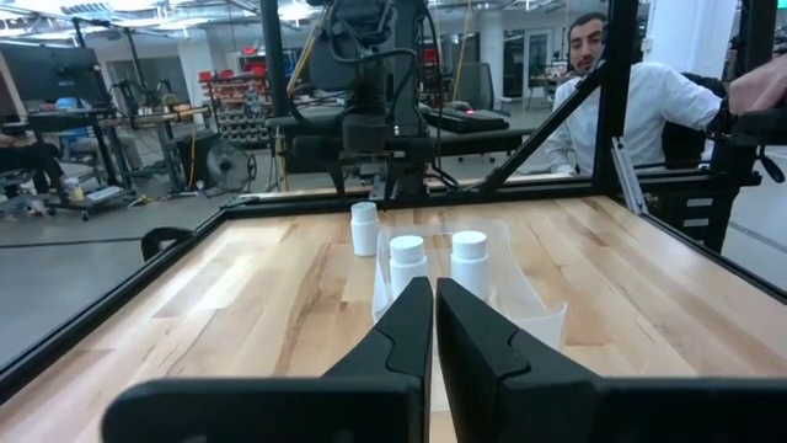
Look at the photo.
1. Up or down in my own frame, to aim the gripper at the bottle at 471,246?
down
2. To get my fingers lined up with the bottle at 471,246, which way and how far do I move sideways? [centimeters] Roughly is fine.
right 6
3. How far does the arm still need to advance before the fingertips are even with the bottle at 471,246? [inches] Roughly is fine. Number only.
10
